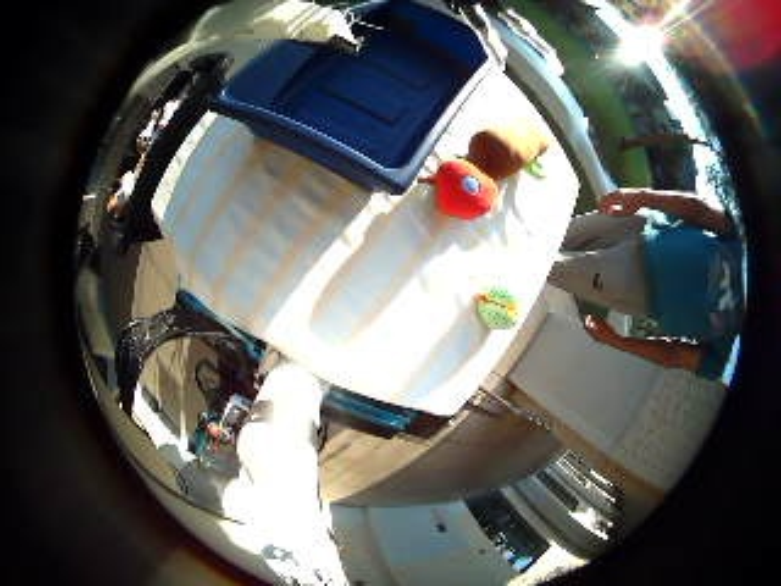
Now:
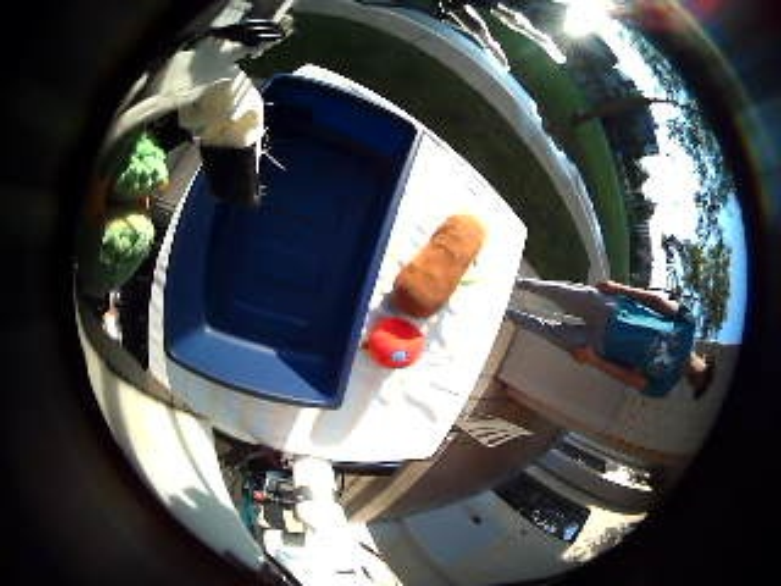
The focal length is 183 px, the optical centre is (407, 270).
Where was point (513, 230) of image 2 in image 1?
[565, 172]
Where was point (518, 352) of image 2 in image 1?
[535, 351]
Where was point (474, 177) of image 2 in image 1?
[532, 112]
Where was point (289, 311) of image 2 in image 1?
[358, 129]
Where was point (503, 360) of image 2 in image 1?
[519, 359]
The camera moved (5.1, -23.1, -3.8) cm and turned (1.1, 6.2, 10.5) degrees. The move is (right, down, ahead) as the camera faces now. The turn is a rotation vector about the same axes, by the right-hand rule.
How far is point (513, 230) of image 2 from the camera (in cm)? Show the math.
Same point in image 1: (565, 172)
Lens distortion: too large to triangulate
Depth ~ 45.4 cm
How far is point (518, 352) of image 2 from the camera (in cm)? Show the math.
Same point in image 1: (535, 351)
Lens distortion: too large to triangulate
Depth ~ 155.3 cm
